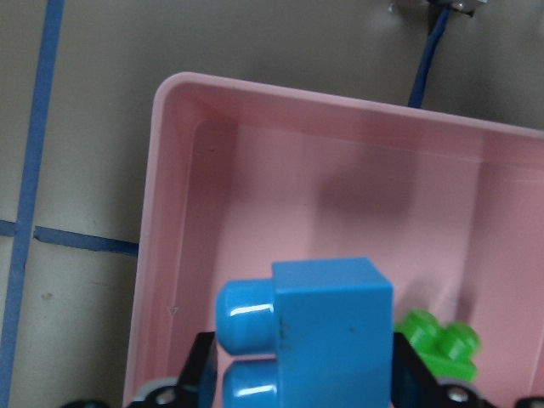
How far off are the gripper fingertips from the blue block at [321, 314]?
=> approx 2.6cm
